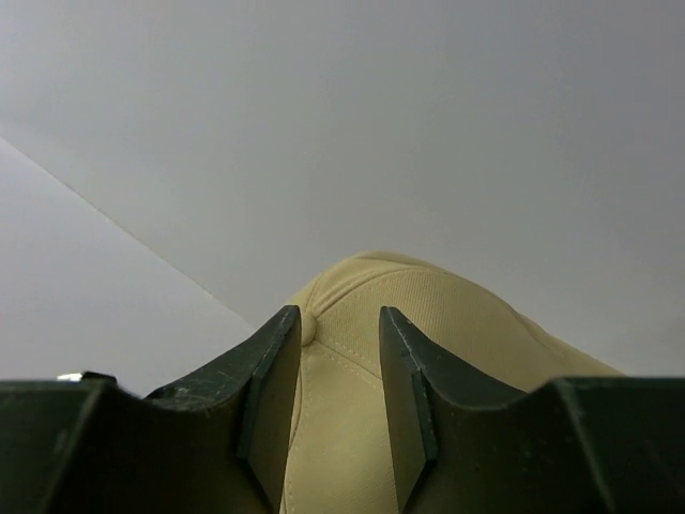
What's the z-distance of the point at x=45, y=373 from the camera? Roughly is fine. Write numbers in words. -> fifty-two centimetres
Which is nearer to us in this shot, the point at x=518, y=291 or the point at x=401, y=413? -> the point at x=401, y=413
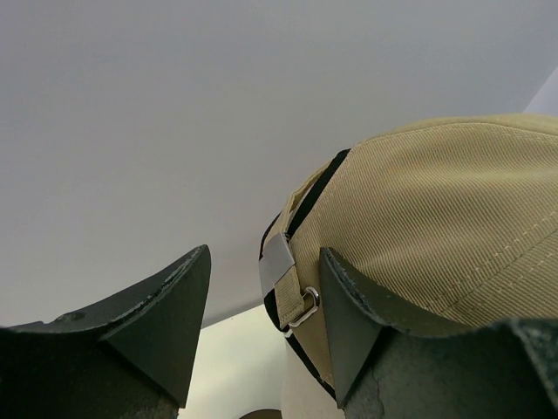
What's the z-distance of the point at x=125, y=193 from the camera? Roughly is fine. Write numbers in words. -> thirty-two centimetres
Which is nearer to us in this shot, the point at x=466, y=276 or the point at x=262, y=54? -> the point at x=466, y=276
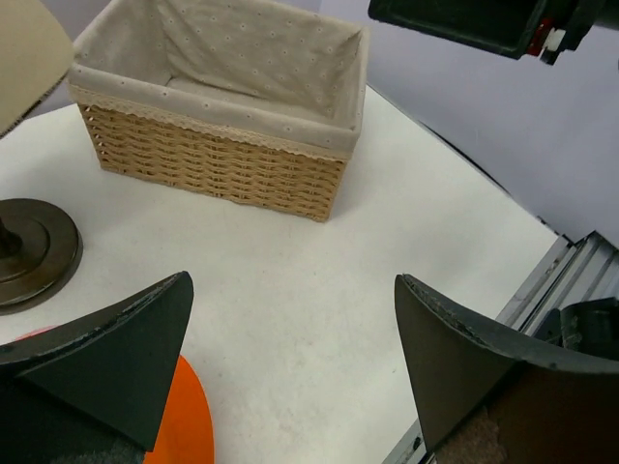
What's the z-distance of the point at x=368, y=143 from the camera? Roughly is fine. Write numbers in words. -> seventy-one centimetres
